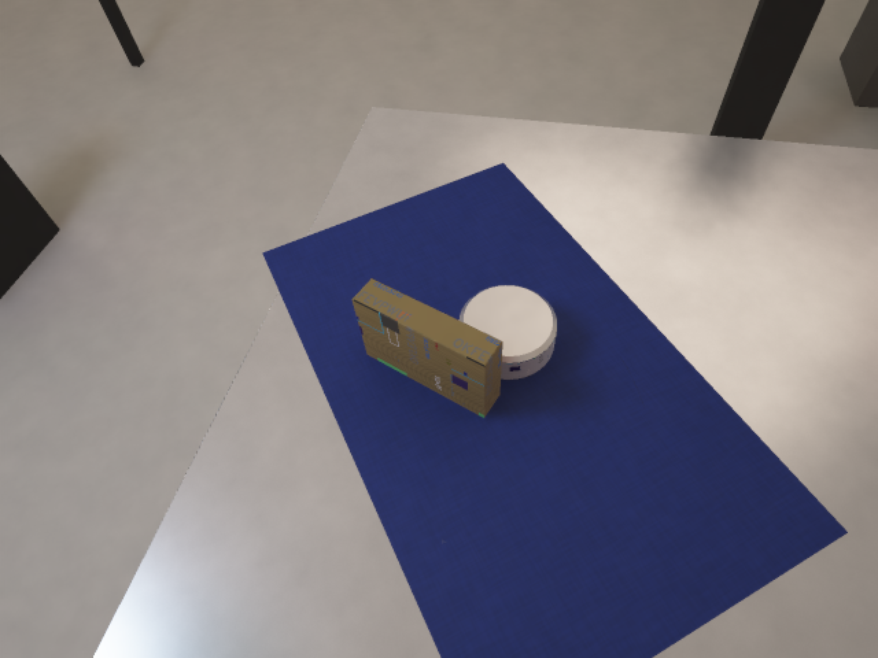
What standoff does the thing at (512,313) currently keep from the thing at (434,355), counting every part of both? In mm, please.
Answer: 8 mm.
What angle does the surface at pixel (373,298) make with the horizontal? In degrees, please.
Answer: 0 deg.
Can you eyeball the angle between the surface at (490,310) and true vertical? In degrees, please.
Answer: 90 deg.
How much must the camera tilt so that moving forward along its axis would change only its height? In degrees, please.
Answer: 37 deg.
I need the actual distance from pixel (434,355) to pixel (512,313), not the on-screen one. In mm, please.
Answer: 91 mm.
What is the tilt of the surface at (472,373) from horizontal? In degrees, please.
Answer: 90 deg.
